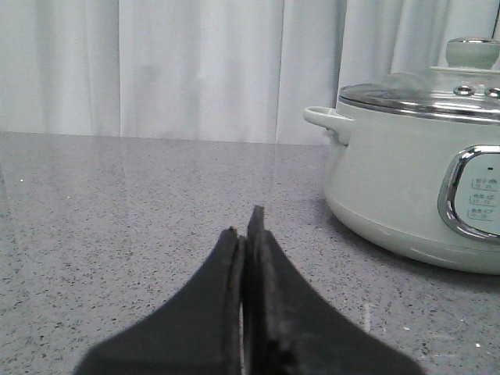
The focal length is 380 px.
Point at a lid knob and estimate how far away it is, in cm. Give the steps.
Location: (473, 53)
Opposite edges: (472, 67), (473, 38)
Span in pixels = sqrt((473 - 472)^2 + (67 - 38)^2) = 29 px
Physical span: about 2.7 cm
Depth = focal length * physical span / span in pixels = 380 * 2.7 / 29 = 35.4 cm
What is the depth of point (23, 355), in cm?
22.2
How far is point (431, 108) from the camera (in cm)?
29.3
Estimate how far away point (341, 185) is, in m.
0.37
